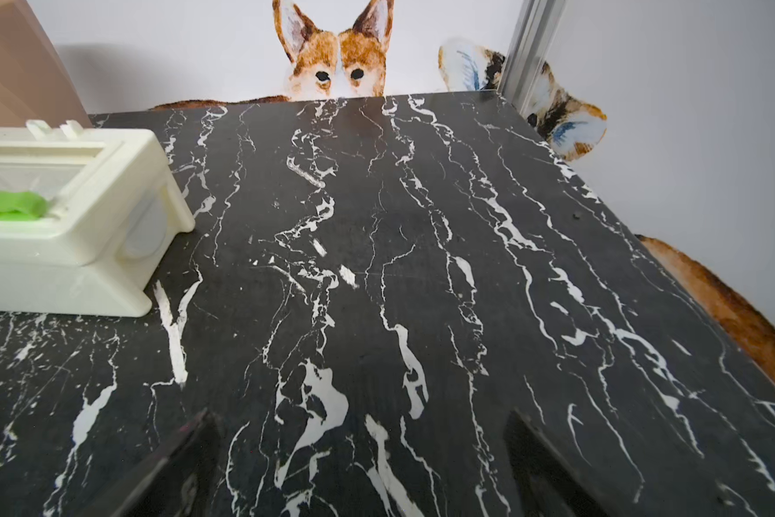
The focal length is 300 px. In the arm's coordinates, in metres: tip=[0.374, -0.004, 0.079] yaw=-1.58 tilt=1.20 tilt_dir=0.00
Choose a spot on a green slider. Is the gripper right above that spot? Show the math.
Green slider: at (26, 213)
Where the gripper would land: (365, 467)
Error right in the picture: about -0.156 m
Error up in the picture: about 0.077 m
Picture right, in the arm's axes = (cos(yaw), sin(yaw)) = (cos(-1.58), sin(-1.58)) = (-0.009, -1.000)
Picture up, in the arm's axes = (-sin(yaw), cos(yaw)) = (1.000, -0.009)
Move = error right * picture right + error up * picture up = -0.156 * (-0.009, -1.000) + 0.077 * (1.000, -0.009) = (0.078, 0.155) m
New position = tip + move = (0.374, -0.004) + (0.078, 0.155) = (0.452, 0.151) m
Length of the move = sqrt(0.078^2 + 0.155^2) = 0.174 m
Lined up (within 0.02 m)? 0.174 >= 0.02, so no
